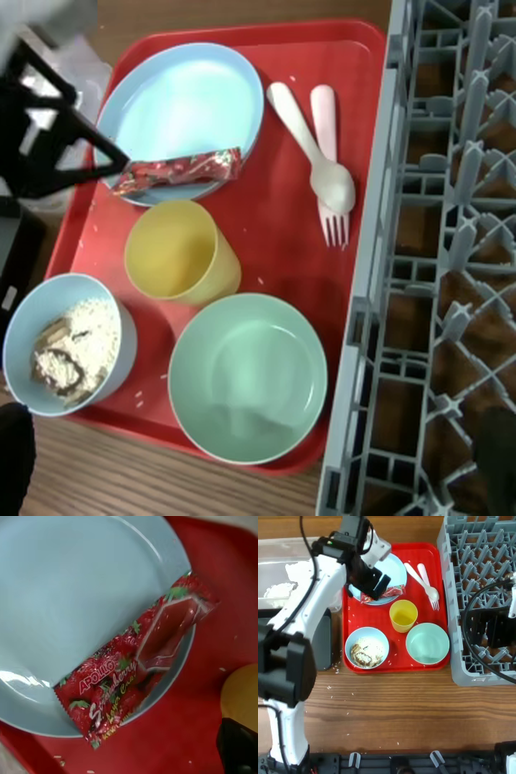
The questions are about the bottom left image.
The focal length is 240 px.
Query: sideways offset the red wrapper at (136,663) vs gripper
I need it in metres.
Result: 0.022 m right
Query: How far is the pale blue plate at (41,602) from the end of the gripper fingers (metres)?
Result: about 0.129 m
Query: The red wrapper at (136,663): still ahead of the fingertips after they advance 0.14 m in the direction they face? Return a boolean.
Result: false
